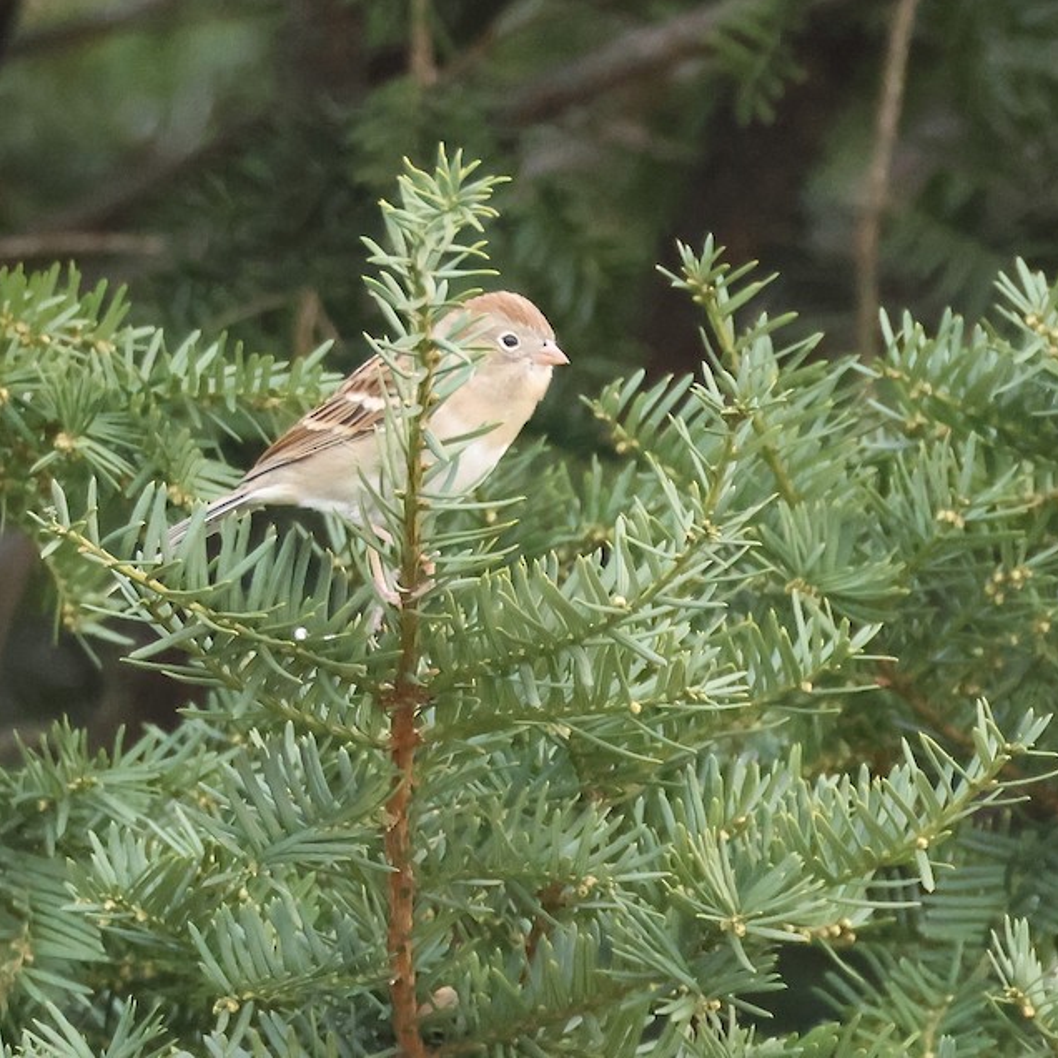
What's the grasp width for the bird (centimetres)? Round it.
=> 5 cm
which is nearer, the vertical stem located at [882, 165] or the bird
=> the bird
How long is the bird, as best you can tell (centimetres)? Round it.
=> 13 cm
